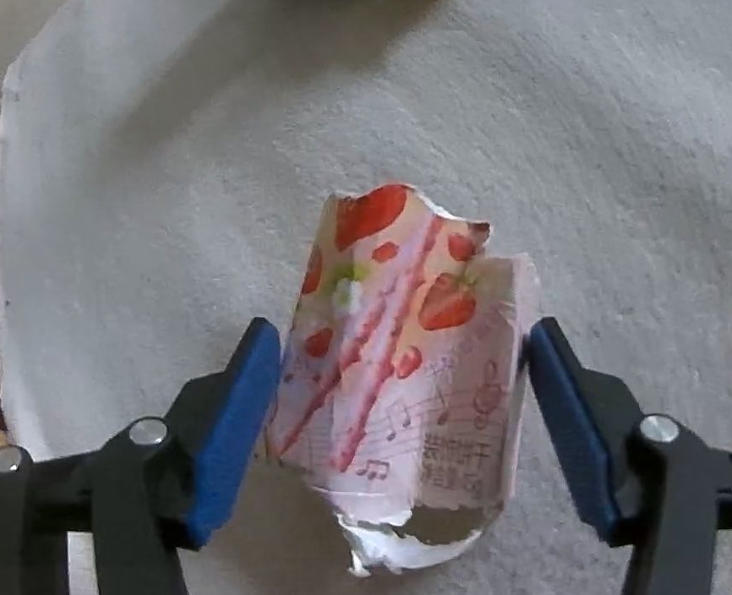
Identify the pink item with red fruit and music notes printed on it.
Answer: It is a torn piece of packaging, likely a wrapper or small carton, decorated with strawberries.
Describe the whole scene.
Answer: A torn pink wrapper printed with strawberries and music notes lies on a pale grey-white cloth-like surface. The two dark fingers of a gripper, with blue pads, sit on either side of it. A soft shadow falls across the surface near the top.
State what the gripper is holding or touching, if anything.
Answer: Possibly the torn pink packaging between its fingers
The white-covered table at [704, 47] — depth, in millimetres?
Answer: ~122 mm
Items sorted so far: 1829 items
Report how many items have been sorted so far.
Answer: So far, 1829 items have been sorted.
